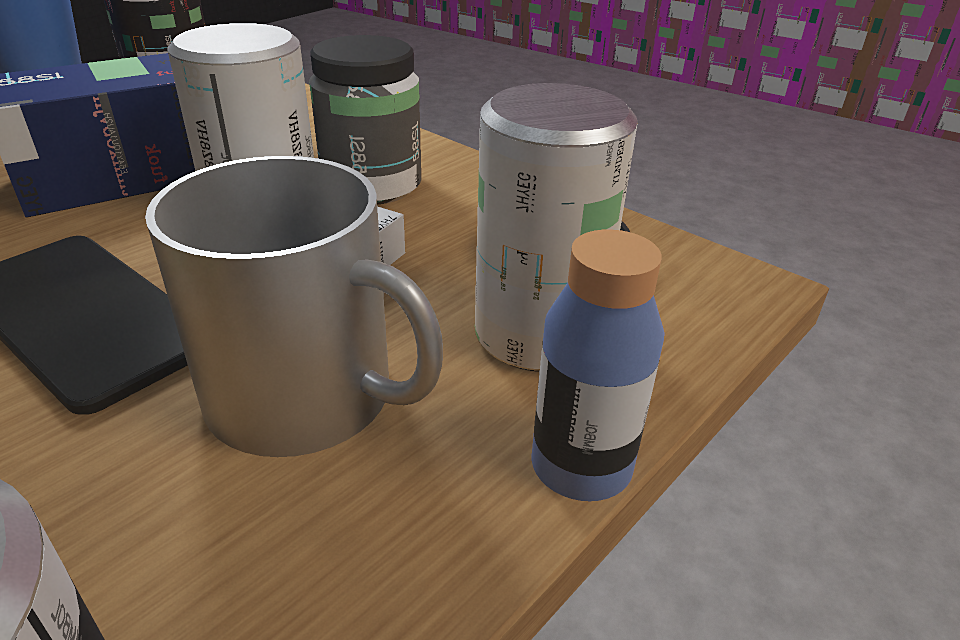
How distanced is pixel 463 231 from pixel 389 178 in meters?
0.06

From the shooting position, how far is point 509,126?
27.6cm

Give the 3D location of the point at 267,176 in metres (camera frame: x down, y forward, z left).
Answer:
(-0.063, 0.305, 0.093)

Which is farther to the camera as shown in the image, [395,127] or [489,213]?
[395,127]

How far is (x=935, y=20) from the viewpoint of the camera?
250.5cm

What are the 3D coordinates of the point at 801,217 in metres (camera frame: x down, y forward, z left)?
(-0.310, 2.113, -0.974)

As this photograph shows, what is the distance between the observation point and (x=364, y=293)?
273mm

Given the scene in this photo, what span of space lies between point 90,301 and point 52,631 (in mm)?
287

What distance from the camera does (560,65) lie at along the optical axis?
3300 millimetres

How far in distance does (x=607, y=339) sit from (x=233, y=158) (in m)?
0.28

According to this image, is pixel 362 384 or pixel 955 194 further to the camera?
pixel 955 194

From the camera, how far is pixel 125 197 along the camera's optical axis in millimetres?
478

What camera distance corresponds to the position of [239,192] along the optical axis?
0.998ft

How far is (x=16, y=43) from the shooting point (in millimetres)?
552

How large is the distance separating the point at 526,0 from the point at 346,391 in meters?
3.49

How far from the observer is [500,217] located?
0.977 ft

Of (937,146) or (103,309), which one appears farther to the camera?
(937,146)

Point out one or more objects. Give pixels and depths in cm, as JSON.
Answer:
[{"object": "jar", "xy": [368, 110], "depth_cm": 43.4}, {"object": "phone", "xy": [86, 323], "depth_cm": 35.0}]
